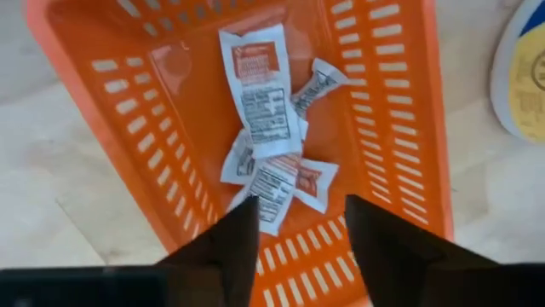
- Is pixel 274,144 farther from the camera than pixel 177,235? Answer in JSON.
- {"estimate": true}
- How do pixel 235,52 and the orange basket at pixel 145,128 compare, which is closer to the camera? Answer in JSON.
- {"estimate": "orange basket at pixel 145,128"}
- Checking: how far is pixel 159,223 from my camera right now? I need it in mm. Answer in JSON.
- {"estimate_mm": 90}
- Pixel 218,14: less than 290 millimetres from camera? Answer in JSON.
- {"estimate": true}
